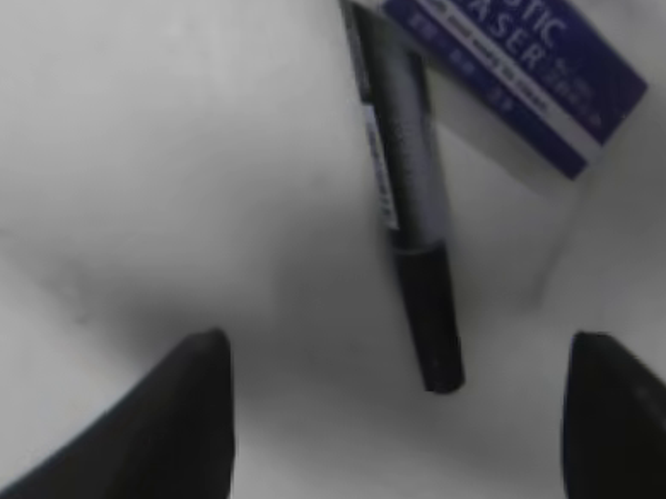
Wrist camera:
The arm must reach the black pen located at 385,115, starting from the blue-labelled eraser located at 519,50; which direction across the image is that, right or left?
left
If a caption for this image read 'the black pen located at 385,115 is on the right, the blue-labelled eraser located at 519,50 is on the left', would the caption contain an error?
yes
